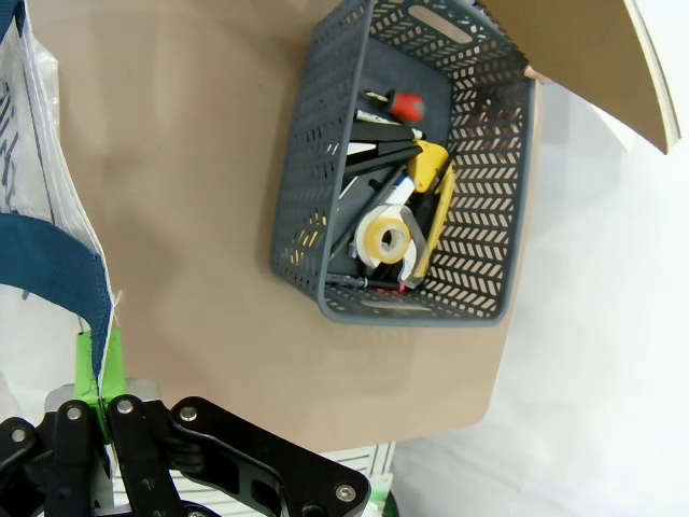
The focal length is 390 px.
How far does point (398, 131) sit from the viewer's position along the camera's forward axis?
360mm

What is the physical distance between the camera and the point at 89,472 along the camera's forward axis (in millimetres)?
66

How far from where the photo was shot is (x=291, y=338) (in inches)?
15.04

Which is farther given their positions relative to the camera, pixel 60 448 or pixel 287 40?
pixel 287 40

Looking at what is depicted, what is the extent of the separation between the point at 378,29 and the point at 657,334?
514 millimetres

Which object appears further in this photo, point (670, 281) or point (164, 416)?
point (670, 281)

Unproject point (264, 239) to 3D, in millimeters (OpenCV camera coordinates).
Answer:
(-77, -25, 368)

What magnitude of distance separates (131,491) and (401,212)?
13.48 inches

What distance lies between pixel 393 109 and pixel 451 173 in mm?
93

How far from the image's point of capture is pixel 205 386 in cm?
38.5

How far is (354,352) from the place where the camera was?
1.263ft

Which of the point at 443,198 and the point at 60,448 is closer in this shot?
the point at 60,448

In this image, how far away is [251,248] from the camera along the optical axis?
369 mm

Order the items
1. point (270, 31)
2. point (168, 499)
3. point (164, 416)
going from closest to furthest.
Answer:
1. point (168, 499)
2. point (164, 416)
3. point (270, 31)

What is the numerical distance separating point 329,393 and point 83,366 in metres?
0.31

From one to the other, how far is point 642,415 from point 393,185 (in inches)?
19.16

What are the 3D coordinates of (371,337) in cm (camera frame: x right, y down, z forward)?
(2.7, 7.1, 38.3)

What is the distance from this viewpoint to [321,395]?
390 mm

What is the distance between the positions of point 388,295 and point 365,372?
83 millimetres

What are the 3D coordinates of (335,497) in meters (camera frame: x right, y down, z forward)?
(-0.002, 0.051, 0.075)

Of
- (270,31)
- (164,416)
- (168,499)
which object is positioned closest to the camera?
(168,499)

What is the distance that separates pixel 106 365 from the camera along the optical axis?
0.11m

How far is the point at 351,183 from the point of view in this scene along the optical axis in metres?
0.37
